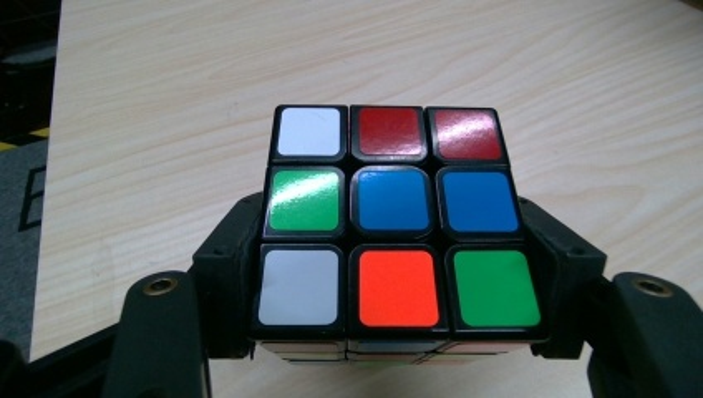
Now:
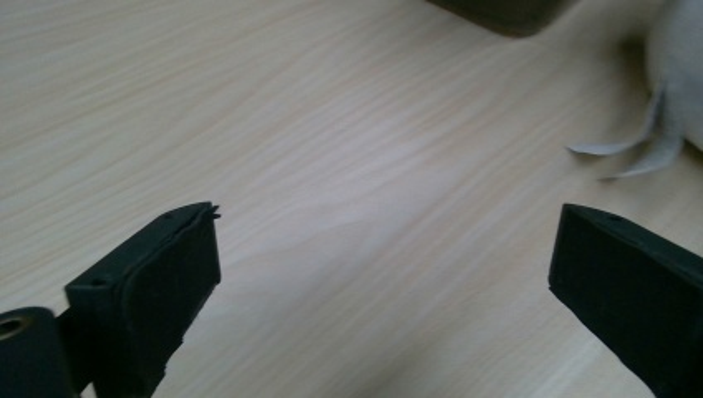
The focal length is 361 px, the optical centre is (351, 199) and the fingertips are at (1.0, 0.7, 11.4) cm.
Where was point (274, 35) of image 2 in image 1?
[519, 12]
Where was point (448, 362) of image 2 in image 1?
out of view
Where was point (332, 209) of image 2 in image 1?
[602, 171]
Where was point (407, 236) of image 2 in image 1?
[683, 208]
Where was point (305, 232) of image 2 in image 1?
[580, 185]
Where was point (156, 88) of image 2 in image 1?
[416, 41]
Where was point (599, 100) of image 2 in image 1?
out of view
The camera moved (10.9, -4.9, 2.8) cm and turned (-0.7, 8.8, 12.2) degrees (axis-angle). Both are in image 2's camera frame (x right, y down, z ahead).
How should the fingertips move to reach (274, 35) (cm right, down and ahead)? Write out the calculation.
In image 1: (519, 12)
Lens distortion: small
Without the rotation = (519, 12) rotated by (0.7, -8.8, -12.2) degrees = (416, -9)
Disparity in x = 416 - 274 = 142 px
Pixels from centre = 416 - 351 = 65 px
Depth = (focal length × move right - pixels from centre × move ahead) / disparity = (361 × 10.9 - 65 × 2.8) / 142 = (3934.9 - 182) / 142 = 3752.9 / 142 = 26.4 cm
Right of the camera = (x - centre x) × depth / focal length = (274 - 351) × 26.4 / 361 = -5.6 cm
Down from the camera = (y - centre y) × depth / focal length = (35 - 199) × 26.4 / 361 = -12.0 cm
From the fingertips = (right, down, depth) - fingertips = (-5.6, -12.0, 26.4) - (1.0, 0.7, 11.4) = (-6.6, -12.7, 15.0) cm
Would closing now pinch that exact spot? no
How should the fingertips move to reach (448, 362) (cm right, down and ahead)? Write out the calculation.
In image 1: out of view, so can't triangulate
Depth ≈ 14.7 cm
Right of the camera = (x - centre x) × depth / focal length = (448 - 351) × 14.7 / 361 = 3.9 cm
Down from the camera = (y - centre y) × depth / focal length = (362 - 199) × 14.7 / 361 = 6.6 cm
From the fingertips = (right, down, depth) - fingertips = (3.9, 6.6, 14.7) - (1.0, 0.7, 11.4) = (2.9, 5.9, 3.3) cm
Would closing now pinch that exact spot? no
